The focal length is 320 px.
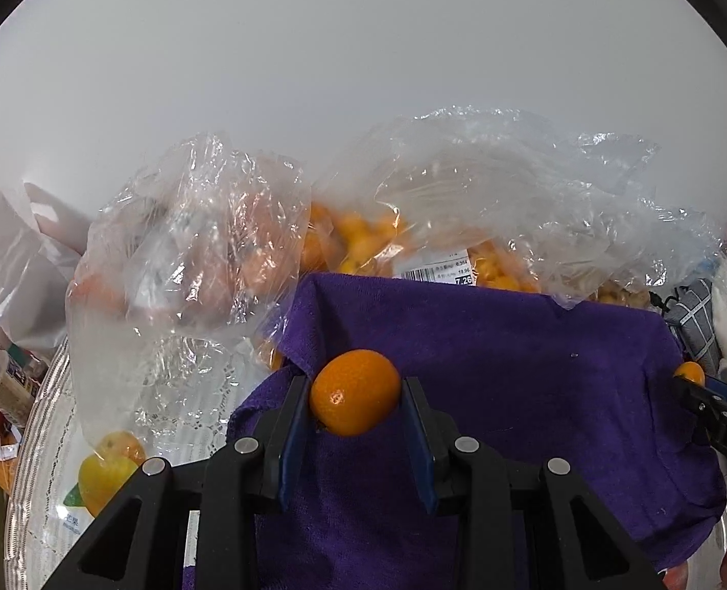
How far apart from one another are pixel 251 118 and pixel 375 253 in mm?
171

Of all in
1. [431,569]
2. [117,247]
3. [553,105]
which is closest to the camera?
[431,569]

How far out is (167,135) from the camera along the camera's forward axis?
0.779 ft

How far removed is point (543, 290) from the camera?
0.206m

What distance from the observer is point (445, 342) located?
203mm

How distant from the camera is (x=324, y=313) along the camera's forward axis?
0.625ft

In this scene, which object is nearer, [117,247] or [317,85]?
[117,247]

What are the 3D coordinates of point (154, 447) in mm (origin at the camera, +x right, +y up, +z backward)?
(-124, -90, -139)

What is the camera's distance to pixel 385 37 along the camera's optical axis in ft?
0.615

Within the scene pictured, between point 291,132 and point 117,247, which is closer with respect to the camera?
point 117,247

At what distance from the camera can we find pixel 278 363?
156 millimetres

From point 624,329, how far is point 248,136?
37.1 cm

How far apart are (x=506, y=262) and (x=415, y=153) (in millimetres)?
107

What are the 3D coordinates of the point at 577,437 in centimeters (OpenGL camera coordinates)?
(14.2, -9.2, -15.5)

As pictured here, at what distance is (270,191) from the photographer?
200mm

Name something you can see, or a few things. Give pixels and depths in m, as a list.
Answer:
- purple towel (514, 360): 0.198 m

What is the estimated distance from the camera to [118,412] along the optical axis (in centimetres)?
14.8

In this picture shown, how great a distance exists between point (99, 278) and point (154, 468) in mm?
193
